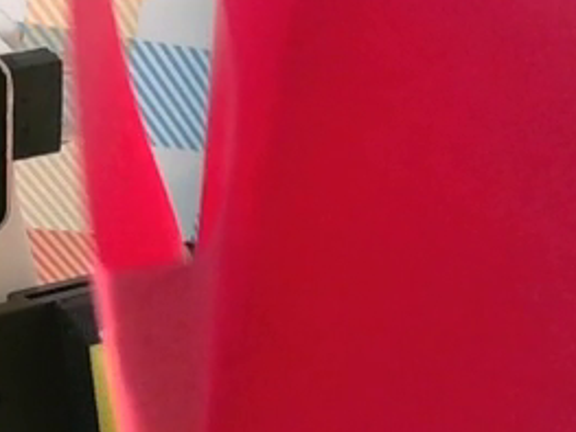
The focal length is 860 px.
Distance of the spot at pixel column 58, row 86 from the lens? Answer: Approximately 0.174 m.
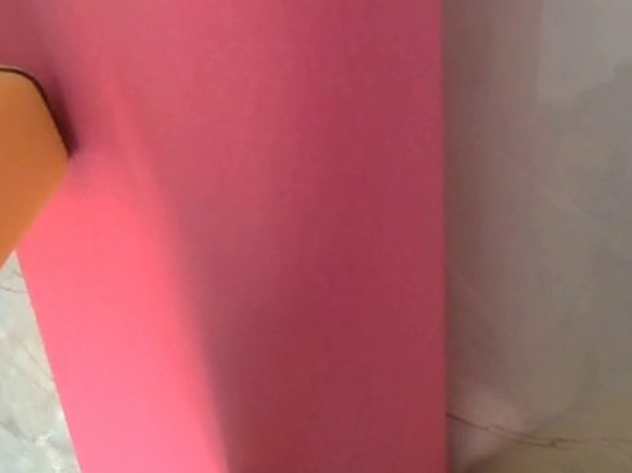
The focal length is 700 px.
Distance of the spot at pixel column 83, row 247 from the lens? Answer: Approximately 0.109 m.
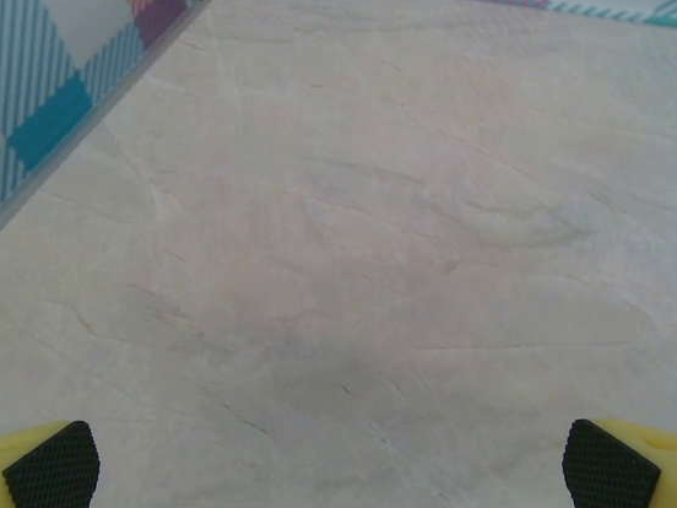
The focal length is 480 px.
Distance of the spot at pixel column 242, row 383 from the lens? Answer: Approximately 0.222 m.
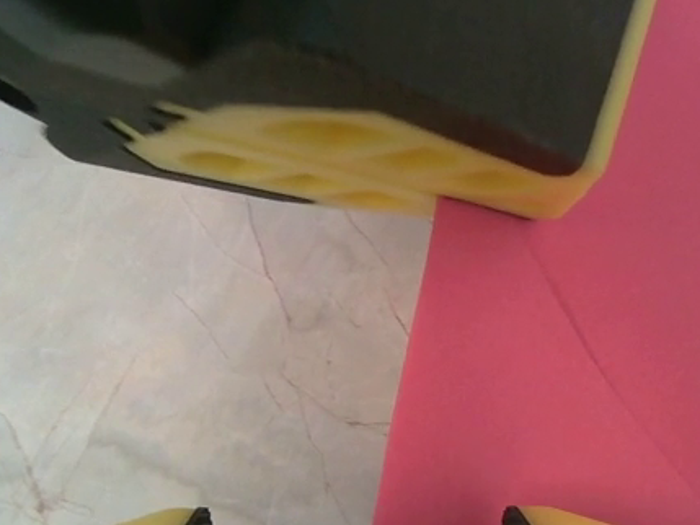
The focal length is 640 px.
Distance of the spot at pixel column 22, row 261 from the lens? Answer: Approximately 0.169 m.
